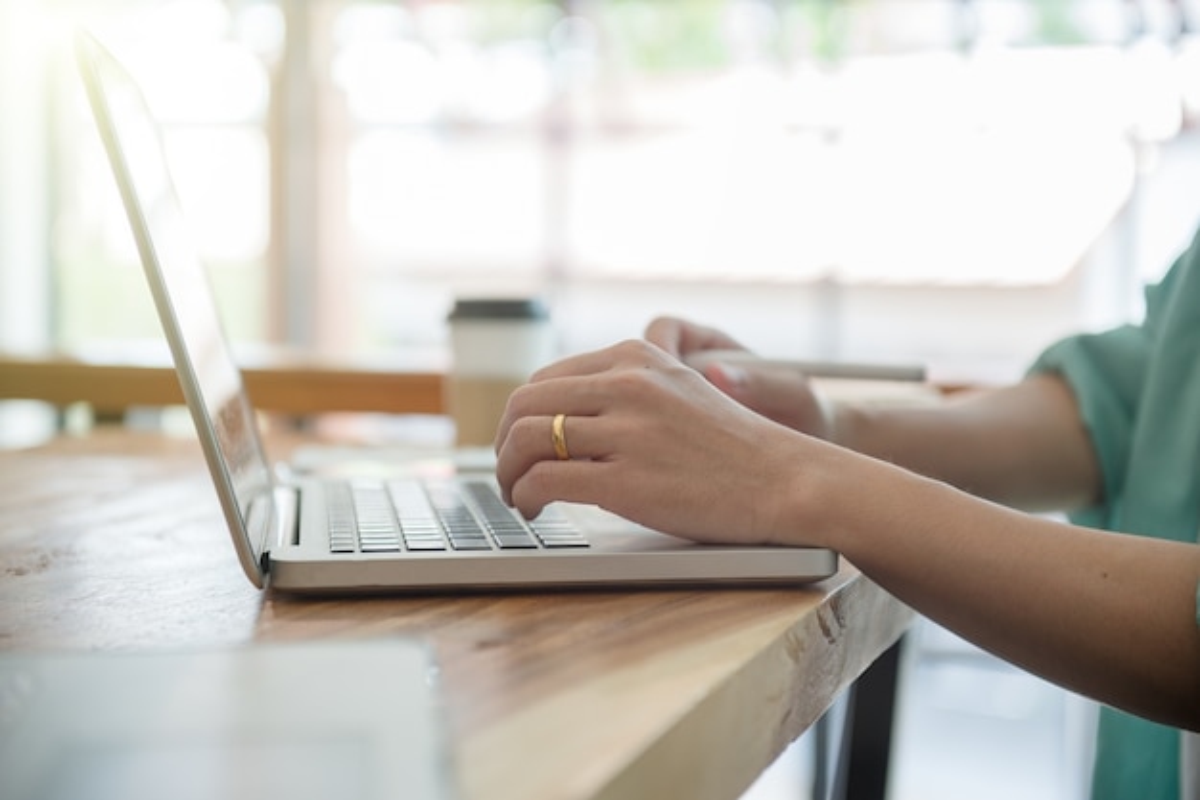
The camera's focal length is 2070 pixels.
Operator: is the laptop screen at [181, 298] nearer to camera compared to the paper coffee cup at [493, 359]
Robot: yep
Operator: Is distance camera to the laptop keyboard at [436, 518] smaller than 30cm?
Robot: nope
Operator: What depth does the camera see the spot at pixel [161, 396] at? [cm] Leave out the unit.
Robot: 146.0
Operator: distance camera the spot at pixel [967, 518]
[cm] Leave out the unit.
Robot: 76.4
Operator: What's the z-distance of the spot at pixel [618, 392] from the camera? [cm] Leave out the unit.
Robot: 76.1
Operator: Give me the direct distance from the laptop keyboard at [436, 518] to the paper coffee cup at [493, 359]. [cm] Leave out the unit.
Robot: 36.4
